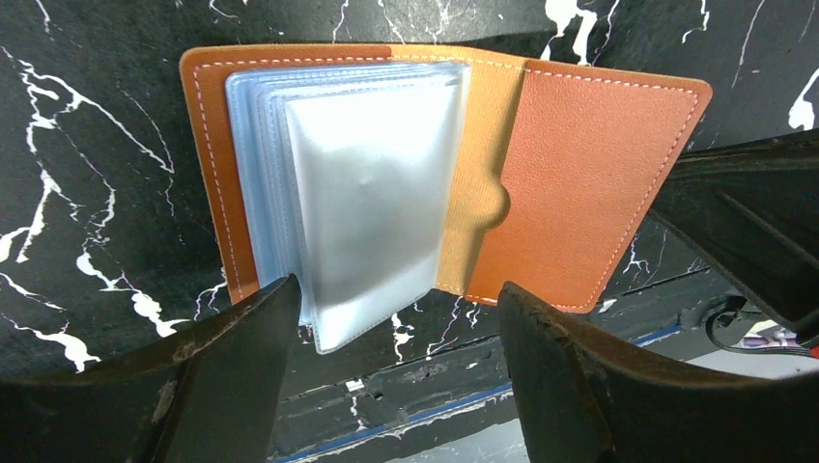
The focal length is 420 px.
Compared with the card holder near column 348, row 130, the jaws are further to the right in the image.
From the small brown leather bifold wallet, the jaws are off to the left as seen in the photo.
